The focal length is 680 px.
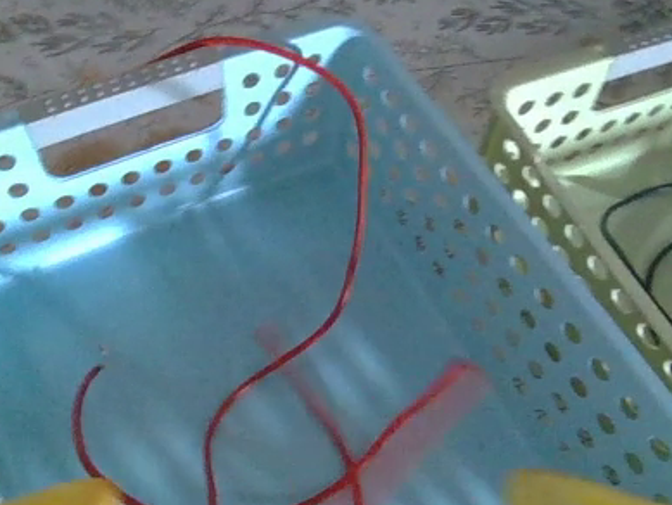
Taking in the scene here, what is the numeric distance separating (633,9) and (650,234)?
0.181 metres

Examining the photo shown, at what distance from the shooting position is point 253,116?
11.65 inches

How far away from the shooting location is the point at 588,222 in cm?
24.4

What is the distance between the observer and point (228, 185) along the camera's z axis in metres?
0.324

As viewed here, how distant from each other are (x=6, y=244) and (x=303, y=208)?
136 mm

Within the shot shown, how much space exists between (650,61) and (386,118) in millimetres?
122

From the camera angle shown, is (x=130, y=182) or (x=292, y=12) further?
(x=292, y=12)

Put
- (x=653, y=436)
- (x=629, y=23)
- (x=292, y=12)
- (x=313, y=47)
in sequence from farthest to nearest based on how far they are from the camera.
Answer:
(x=629, y=23), (x=292, y=12), (x=313, y=47), (x=653, y=436)

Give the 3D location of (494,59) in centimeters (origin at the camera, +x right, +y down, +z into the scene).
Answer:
(9.4, -11.4, 40.5)

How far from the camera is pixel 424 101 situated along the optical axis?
0.266 m

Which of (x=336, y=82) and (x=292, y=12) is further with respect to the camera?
(x=292, y=12)

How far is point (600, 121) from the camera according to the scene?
32.6 centimetres

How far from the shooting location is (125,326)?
28.8cm

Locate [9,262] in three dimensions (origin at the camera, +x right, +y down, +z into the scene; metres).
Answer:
(-0.143, 0.004, 0.285)

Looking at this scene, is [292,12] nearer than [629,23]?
Yes

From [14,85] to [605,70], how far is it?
29.8 cm

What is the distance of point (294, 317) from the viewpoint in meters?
0.299

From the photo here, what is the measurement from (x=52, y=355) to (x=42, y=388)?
1.5 centimetres

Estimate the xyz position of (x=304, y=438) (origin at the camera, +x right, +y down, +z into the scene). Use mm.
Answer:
(-13, 75, 271)

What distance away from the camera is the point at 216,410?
0.273 metres

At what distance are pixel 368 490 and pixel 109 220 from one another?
162mm

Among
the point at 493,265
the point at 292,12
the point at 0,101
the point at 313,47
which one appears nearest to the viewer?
the point at 493,265

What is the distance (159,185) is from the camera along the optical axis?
0.300 meters
